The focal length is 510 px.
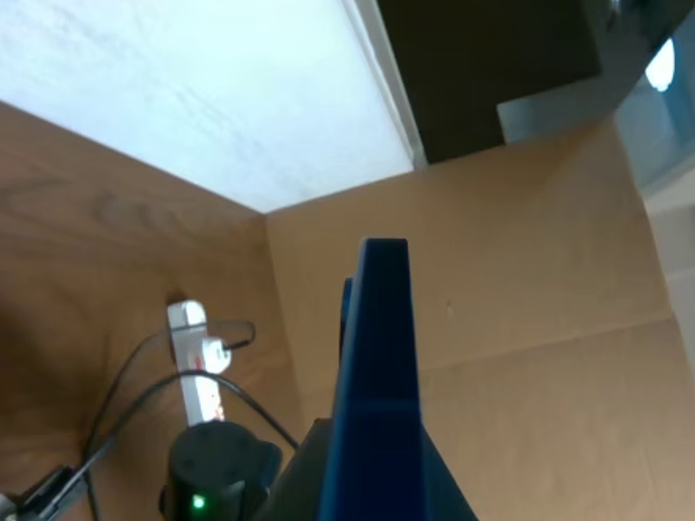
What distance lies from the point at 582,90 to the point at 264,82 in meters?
0.68

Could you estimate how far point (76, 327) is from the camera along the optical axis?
54.9cm

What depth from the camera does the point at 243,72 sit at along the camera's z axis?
0.57m

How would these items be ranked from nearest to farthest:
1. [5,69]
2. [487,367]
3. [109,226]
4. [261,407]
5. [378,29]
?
[5,69] → [378,29] → [109,226] → [261,407] → [487,367]

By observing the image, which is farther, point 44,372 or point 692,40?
point 692,40

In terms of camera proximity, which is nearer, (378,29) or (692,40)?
(378,29)

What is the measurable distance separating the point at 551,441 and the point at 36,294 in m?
0.88

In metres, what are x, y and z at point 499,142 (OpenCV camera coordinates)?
(0.312, -0.242, 1.028)

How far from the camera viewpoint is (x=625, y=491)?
906 mm

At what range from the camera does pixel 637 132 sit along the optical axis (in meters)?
3.17

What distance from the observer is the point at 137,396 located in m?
0.61

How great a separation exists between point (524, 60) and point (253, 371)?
2.299 feet

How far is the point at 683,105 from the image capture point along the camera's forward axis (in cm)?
304.4

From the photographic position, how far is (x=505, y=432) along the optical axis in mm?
973

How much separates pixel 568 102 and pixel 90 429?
3.130ft

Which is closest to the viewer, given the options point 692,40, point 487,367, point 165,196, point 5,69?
point 5,69

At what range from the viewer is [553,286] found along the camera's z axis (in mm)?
973

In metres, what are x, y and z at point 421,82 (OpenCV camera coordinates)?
(0.117, -0.280, 0.801)

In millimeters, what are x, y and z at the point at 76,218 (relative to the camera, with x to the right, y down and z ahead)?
(-305, -47, 589)

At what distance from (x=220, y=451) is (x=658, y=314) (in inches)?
34.76

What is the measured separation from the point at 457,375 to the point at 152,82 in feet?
2.47

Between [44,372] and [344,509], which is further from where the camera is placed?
[44,372]

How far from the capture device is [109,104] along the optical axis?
1.891ft
